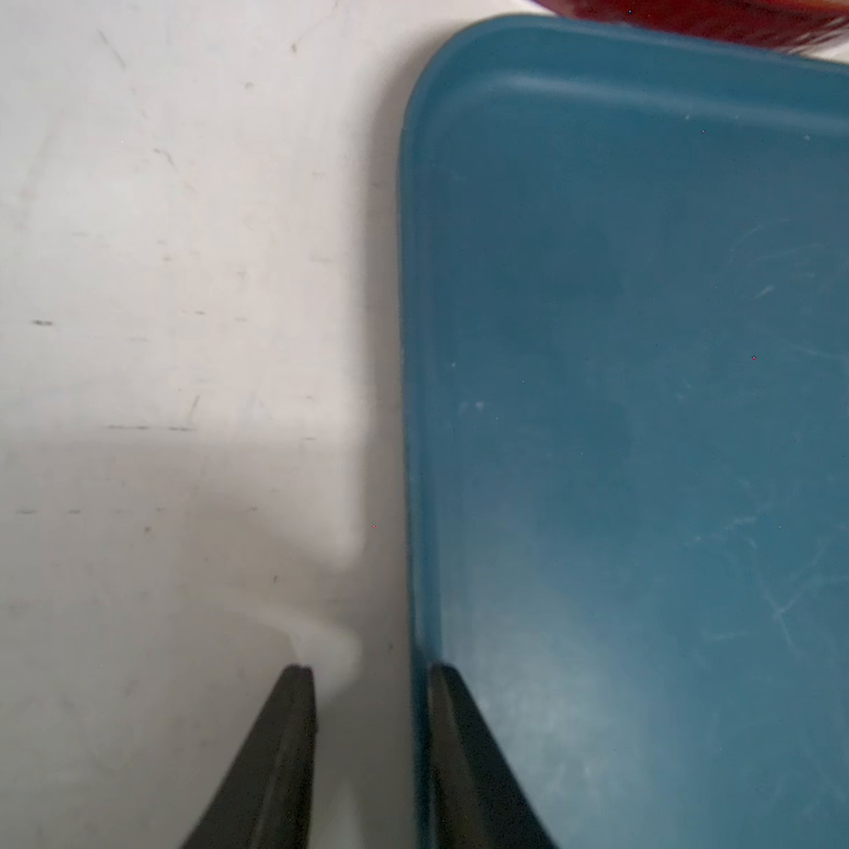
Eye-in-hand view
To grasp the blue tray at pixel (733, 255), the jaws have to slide right.
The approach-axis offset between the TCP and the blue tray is 6.2 centimeters.
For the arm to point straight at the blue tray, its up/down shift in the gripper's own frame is 6.7 centimeters up.
